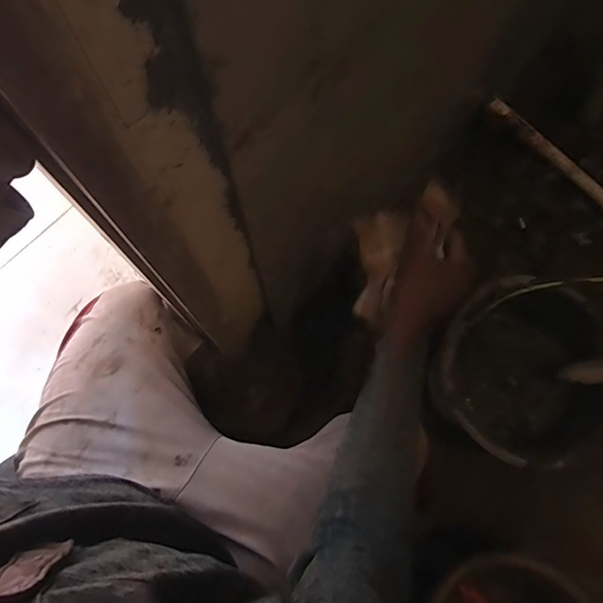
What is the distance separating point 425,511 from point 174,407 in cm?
42.0

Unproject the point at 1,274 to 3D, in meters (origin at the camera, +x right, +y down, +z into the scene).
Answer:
(-0.573, -0.051, 0.860)

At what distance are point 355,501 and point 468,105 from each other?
84.1 centimetres

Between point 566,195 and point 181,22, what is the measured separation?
95.4 cm

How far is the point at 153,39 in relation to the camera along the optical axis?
26.6 centimetres

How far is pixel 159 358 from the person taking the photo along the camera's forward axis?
0.65 metres

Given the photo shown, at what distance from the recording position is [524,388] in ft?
2.42

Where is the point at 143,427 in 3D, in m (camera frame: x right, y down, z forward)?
(-0.207, 0.166, 0.587)

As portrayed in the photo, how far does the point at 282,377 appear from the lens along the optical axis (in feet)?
2.93

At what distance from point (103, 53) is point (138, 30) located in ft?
0.08

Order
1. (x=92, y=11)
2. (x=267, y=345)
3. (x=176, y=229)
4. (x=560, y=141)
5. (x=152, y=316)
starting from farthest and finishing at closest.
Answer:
(x=560, y=141), (x=267, y=345), (x=152, y=316), (x=176, y=229), (x=92, y=11)

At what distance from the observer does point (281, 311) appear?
3.018 feet

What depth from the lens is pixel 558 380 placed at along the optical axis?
718 millimetres

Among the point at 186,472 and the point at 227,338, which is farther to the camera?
the point at 227,338

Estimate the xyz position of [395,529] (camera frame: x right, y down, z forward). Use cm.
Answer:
(8.6, 20.9, 41.0)

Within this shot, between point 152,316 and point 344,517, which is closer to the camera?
point 344,517

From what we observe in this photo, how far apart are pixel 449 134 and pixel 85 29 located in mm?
898

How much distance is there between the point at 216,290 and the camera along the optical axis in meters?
0.59

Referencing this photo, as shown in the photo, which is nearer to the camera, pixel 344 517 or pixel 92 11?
pixel 92 11

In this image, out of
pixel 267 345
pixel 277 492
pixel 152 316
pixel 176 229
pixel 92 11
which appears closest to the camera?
pixel 92 11

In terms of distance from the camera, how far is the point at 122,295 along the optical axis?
686 millimetres

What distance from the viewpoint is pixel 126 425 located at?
58.5 cm

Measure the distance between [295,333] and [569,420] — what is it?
49.0cm
